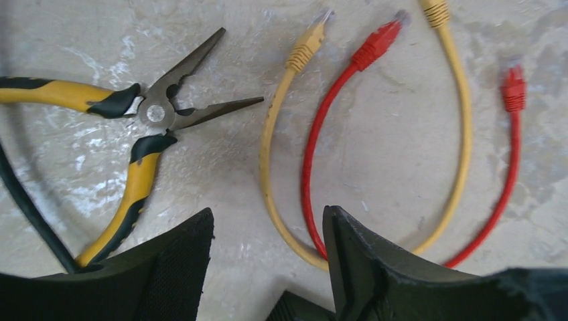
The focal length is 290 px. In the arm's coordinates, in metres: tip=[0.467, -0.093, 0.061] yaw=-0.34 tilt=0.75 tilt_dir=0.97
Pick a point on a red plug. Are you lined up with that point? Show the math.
Red plug: at (514, 87)
Where the gripper would land if lowered vertically: (261, 193)
Offset right in the picture ≈ 0.187 m
Offset up in the picture ≈ 0.074 m
Picture right, in the arm's axes = (cos(yaw), sin(yaw)) = (cos(-0.34), sin(-0.34)) = (0.943, -0.333)
Picture up, in the arm's axes = (-sin(yaw), cos(yaw)) = (0.333, 0.943)
Move = offset right · picture right + offset up · picture up = 0.187 · (0.943, -0.333) + 0.074 · (0.333, 0.943) = (0.201, 0.008) m
Target = tip + move = (0.467, -0.093) + (0.201, 0.008) = (0.668, -0.085) m
Length of the move = √(0.201² + 0.008²) = 0.201 m
Lined up (within 0.02 m)? 0.201 ≥ 0.02, so no
